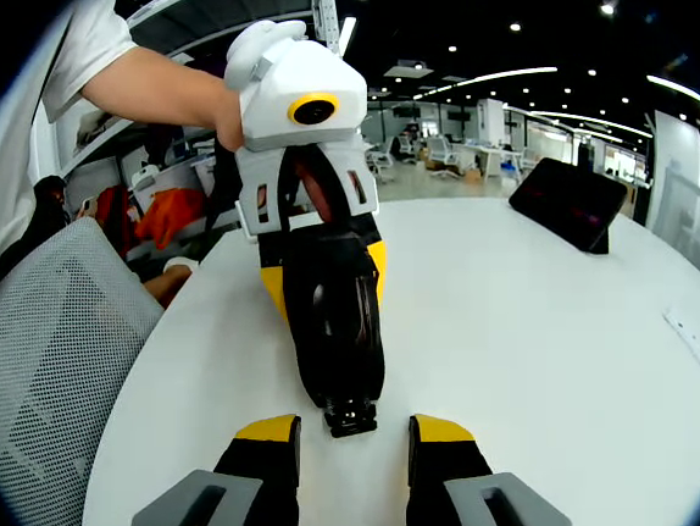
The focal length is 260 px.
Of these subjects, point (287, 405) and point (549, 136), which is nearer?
point (287, 405)

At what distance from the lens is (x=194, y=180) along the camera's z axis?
1.068m

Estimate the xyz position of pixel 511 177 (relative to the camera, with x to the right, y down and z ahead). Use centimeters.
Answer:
(279.6, -156.9, 372.0)

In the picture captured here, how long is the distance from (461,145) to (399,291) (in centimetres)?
493.1

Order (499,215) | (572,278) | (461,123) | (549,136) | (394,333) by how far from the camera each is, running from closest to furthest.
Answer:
1. (394,333)
2. (572,278)
3. (499,215)
4. (549,136)
5. (461,123)

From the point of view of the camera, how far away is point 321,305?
11.6 centimetres

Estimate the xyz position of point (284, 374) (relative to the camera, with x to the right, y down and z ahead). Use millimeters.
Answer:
(-44, 73, 157)

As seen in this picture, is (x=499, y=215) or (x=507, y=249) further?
(x=499, y=215)

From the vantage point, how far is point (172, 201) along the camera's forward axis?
87.2cm

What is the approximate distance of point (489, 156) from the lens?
12.261 feet

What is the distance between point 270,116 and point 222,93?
0.347 feet

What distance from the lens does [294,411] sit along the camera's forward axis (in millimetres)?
131

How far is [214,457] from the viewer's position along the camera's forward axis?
0.101m

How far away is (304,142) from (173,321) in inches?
8.69

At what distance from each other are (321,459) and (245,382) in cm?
7.7

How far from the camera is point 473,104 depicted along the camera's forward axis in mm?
4399

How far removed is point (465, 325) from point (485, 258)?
0.398 ft

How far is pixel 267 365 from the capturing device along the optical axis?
0.165 m

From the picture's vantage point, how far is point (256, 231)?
163mm

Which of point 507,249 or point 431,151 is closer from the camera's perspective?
point 507,249

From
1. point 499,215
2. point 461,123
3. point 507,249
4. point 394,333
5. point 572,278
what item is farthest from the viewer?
point 461,123

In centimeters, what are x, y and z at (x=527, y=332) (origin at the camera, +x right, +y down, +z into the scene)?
(13.6, 5.0, 15.9)

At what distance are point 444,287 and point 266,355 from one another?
0.162 metres
